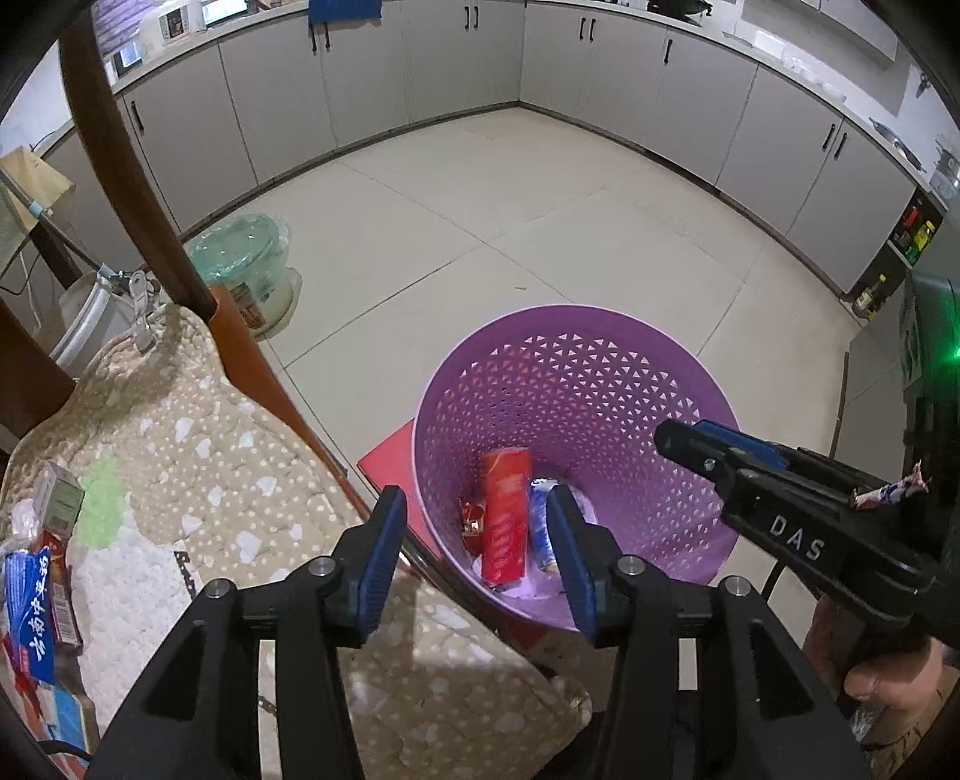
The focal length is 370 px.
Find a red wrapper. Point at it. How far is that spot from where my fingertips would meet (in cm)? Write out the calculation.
Where the fingertips would meet: at (477, 495), depth ~ 13.1 cm
Red wrapper: at (508, 470), depth ~ 37.3 cm
Forward = object depth - fingertip depth = 37.3 - 13.1 = 24.2 cm
Right of the fingertips ~ 3.2 cm
Down from the fingertips ~ 3.8 cm
Distance = sqrt(forward**2 + right**2 + down**2) = sqrt(24.2**2 + 3.2**2 + 3.8**2) = 24.7 cm
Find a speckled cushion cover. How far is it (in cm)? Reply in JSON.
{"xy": [221, 483], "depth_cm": 16.5}
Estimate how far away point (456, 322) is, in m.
0.795
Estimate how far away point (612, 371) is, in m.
0.292
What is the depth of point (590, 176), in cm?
120.1
